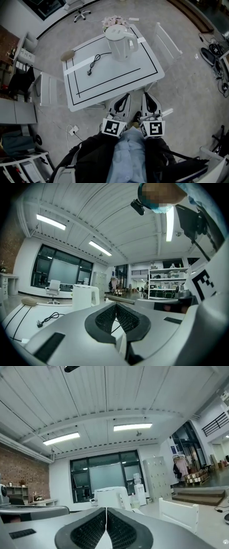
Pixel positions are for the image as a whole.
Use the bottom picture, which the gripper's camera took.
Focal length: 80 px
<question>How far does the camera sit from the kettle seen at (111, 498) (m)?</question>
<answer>0.359</answer>
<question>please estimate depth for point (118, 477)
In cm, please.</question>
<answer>366.5</answer>
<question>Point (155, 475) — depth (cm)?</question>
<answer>301.9</answer>
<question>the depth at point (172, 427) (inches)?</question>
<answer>113.7</answer>
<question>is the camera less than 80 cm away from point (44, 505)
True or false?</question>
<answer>false</answer>
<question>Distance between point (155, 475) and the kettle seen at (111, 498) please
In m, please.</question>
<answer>3.197</answer>
